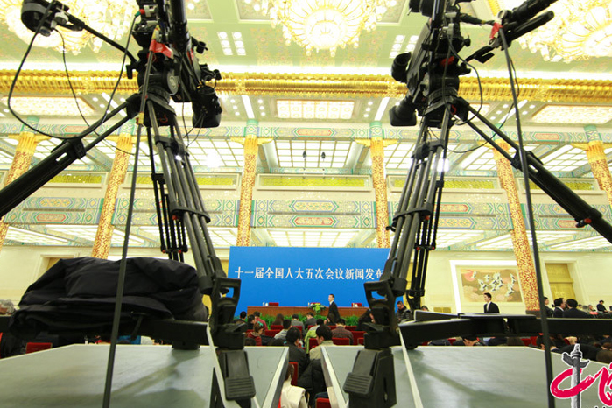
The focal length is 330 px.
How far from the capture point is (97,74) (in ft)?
26.1

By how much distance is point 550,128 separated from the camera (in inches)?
416

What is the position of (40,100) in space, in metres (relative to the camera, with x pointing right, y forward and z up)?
(-7.60, 9.41, 2.99)

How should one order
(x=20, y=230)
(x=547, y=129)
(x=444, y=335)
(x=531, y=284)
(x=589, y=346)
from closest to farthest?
1. (x=444, y=335)
2. (x=589, y=346)
3. (x=531, y=284)
4. (x=547, y=129)
5. (x=20, y=230)

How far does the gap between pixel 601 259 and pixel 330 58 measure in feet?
51.9

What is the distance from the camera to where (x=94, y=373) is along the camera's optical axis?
1021 millimetres

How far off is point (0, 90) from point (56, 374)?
10.7m

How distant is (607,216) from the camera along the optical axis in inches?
362

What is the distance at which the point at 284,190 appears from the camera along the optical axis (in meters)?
10.3

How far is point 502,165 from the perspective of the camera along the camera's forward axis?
32.5ft

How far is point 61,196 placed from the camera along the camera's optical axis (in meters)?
10.3

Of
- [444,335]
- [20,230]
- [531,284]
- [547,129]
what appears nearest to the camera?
[444,335]

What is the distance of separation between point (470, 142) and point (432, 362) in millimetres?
10924

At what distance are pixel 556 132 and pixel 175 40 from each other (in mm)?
12555

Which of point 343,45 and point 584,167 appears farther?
point 584,167

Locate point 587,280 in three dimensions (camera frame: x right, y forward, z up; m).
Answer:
(12.77, 14.80, -3.45)

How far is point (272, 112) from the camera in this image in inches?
413

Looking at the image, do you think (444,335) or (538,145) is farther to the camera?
(538,145)

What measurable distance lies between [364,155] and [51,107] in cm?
1043

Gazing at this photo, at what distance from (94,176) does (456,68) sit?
13421 mm

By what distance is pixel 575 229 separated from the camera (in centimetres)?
1035

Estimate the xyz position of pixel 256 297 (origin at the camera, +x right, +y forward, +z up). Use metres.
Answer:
(-1.38, 9.33, -2.61)

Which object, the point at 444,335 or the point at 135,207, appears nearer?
the point at 444,335
